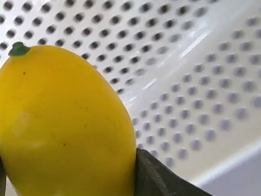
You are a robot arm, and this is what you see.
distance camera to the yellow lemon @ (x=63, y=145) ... 11.5 centimetres
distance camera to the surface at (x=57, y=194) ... 11.9 centimetres
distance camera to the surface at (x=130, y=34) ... 24.1 centimetres
